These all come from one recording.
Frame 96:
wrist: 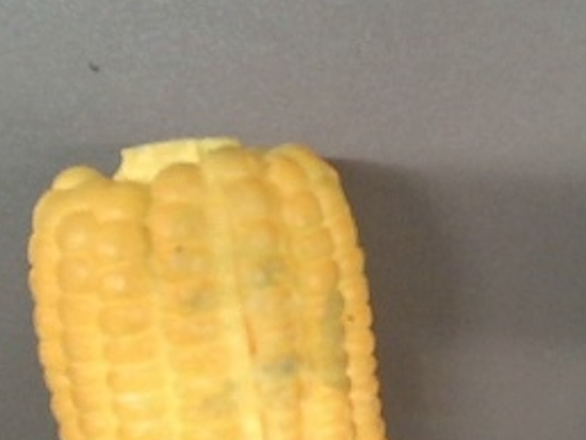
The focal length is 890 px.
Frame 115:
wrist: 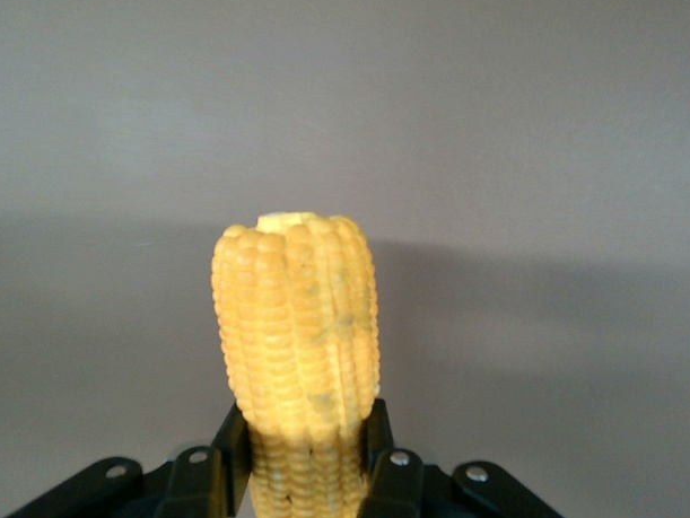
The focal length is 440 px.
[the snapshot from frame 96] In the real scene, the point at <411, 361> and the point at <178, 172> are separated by 6.3 cm, point to point.
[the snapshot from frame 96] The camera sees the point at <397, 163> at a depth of 15.6 cm.
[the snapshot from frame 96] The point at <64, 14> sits 16.0 cm from the camera.
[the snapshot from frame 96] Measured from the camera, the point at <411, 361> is 16.1 cm away.
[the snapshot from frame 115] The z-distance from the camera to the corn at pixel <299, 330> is 12.1 cm.
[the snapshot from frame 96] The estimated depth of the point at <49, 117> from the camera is 16.3 cm.
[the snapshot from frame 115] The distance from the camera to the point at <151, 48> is 23.4 cm.
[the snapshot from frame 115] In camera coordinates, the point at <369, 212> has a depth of 23.8 cm.
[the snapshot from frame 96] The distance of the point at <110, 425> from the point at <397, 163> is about 6.8 cm.
